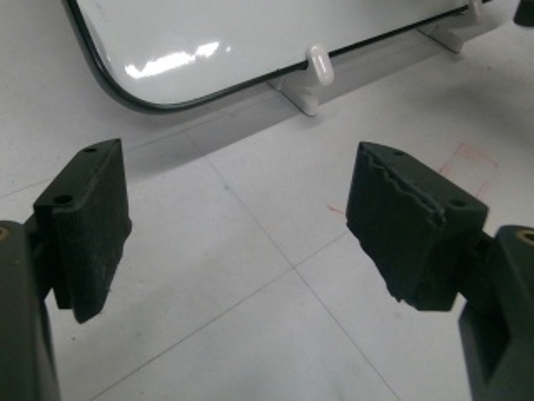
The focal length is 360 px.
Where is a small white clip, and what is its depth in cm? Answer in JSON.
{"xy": [299, 86], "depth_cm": 21.1}
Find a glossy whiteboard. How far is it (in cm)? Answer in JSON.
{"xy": [179, 49], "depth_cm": 16.1}
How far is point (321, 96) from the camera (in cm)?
23.3
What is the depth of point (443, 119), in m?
0.240
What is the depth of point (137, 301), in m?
0.140
